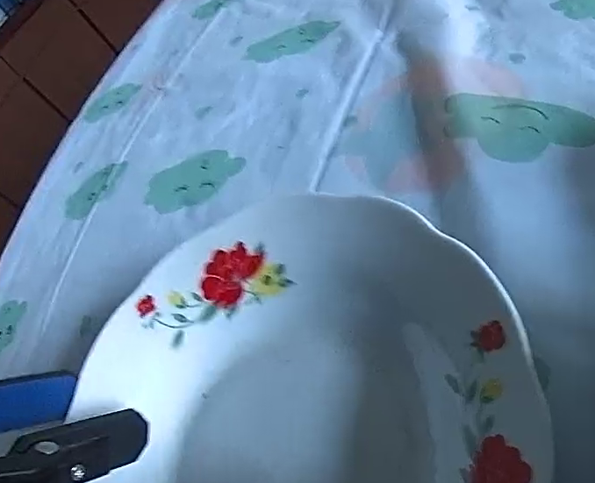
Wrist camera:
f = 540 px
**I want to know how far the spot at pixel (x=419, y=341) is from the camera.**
Depth: 15 cm.

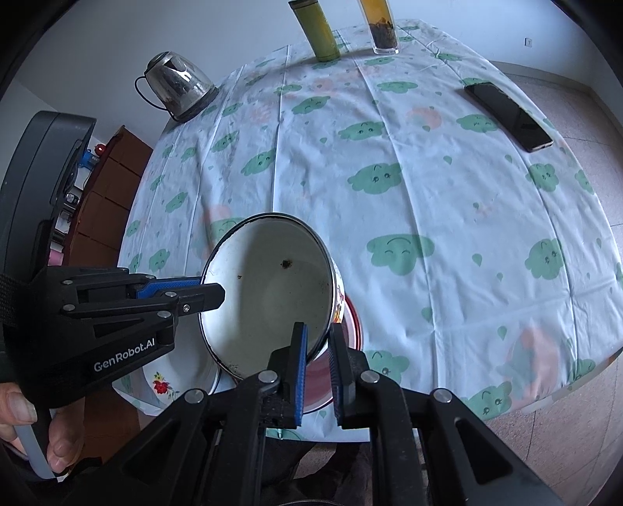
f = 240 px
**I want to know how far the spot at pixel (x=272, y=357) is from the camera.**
Depth: 10 cm.

